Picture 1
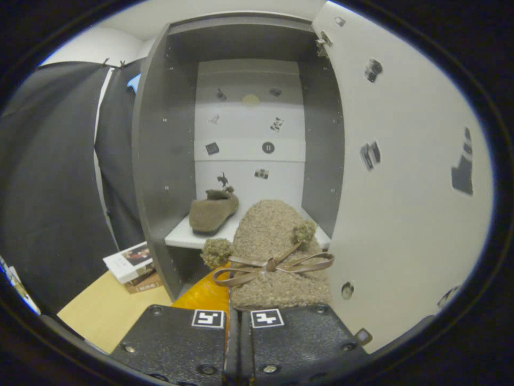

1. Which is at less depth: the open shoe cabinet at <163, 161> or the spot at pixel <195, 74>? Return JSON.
{"estimate": "open shoe cabinet at <163, 161>"}
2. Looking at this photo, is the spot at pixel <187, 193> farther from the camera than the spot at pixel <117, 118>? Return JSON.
{"estimate": false}
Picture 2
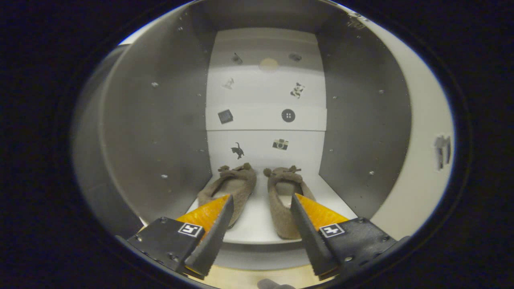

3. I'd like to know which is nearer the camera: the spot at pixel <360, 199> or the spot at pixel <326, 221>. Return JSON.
{"estimate": "spot at pixel <326, 221>"}
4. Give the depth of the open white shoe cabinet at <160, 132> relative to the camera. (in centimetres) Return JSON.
{"estimate_cm": 15}
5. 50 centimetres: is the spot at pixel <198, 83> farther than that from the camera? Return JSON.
{"estimate": false}
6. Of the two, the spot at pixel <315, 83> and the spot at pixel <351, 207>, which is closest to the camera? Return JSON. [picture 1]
{"estimate": "spot at pixel <351, 207>"}
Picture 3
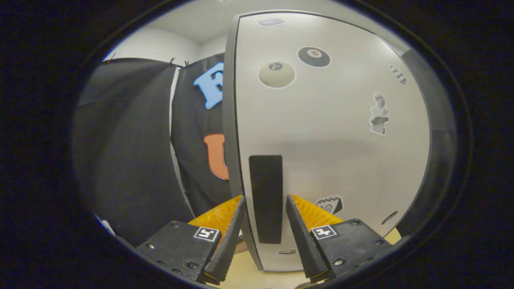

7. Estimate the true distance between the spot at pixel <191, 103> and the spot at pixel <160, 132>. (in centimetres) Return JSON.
{"estimate_cm": 35}
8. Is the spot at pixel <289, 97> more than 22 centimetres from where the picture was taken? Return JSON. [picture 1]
{"estimate": true}
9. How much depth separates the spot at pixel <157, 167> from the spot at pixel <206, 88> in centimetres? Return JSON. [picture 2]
{"estimate_cm": 16}
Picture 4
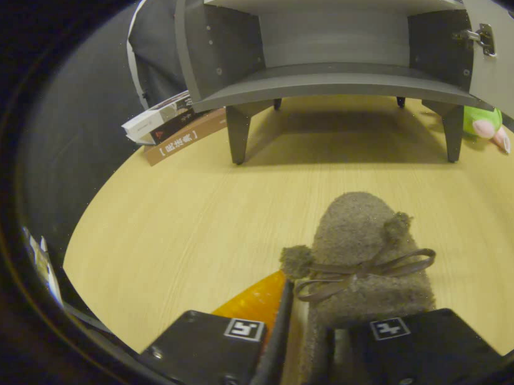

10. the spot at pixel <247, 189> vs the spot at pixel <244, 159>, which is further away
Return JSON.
{"estimate": "spot at pixel <244, 159>"}
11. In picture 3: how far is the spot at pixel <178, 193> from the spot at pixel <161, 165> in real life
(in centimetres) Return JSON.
{"estimate_cm": 29}
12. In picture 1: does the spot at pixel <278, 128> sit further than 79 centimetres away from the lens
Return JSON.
{"estimate": false}
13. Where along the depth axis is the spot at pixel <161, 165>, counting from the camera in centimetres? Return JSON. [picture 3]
{"estimate_cm": 73}
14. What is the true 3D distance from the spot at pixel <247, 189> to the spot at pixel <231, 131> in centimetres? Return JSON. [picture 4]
{"estimate_cm": 10}
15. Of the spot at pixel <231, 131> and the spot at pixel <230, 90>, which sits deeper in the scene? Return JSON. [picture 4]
{"estimate": "spot at pixel <231, 131>"}
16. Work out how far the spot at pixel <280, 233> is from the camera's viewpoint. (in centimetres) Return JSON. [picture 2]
{"estimate_cm": 14}
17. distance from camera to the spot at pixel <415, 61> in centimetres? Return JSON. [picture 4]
{"estimate_cm": 24}
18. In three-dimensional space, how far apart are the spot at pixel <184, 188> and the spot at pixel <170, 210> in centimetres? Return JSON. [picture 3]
{"estimate_cm": 26}
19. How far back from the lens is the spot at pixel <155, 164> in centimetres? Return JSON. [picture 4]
{"estimate_cm": 43}
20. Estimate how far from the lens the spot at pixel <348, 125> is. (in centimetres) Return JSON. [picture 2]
{"estimate_cm": 24}
